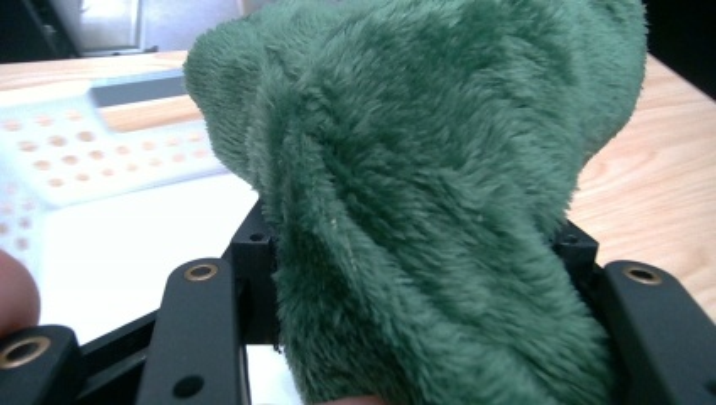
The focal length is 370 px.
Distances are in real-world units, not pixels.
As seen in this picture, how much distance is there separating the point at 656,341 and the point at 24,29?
1.456 metres

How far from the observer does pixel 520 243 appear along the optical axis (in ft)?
0.206

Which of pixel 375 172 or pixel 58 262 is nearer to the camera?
pixel 375 172

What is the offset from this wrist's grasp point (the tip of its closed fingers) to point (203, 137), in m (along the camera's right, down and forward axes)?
(-0.117, -0.053, 0.140)

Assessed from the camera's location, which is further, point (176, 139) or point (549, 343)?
point (176, 139)

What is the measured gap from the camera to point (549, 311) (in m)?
0.061

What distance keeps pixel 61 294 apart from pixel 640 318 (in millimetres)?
273

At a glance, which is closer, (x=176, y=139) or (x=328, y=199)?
(x=328, y=199)

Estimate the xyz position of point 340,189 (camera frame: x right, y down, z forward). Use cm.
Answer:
(-0.3, -0.2, 6.6)

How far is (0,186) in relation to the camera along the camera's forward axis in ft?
0.671

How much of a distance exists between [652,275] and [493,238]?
0.119ft

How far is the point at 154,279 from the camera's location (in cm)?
22.7

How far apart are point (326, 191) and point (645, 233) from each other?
330mm

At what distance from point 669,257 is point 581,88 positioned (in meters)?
0.296

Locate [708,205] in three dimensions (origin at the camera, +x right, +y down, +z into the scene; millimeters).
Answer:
(309, 2, 322)

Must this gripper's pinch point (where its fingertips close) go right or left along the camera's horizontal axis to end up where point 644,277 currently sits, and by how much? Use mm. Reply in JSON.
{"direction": "right", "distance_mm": 47}

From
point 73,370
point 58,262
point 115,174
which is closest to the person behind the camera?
point 73,370

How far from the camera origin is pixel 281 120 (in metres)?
0.072

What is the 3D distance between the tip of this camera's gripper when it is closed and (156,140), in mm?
199

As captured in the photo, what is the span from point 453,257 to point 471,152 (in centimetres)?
1.9

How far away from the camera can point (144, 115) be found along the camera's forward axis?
0.971 ft

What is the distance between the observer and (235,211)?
0.263m

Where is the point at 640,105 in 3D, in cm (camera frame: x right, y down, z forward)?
(31.5, -10.9, 40.5)

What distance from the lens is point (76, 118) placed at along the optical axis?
0.214 metres

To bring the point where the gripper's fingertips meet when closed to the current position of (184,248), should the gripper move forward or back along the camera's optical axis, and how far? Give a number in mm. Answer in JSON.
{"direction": "forward", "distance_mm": 127}

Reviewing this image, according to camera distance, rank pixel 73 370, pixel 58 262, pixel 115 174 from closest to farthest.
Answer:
pixel 73 370 → pixel 58 262 → pixel 115 174

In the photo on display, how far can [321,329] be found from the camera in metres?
0.067
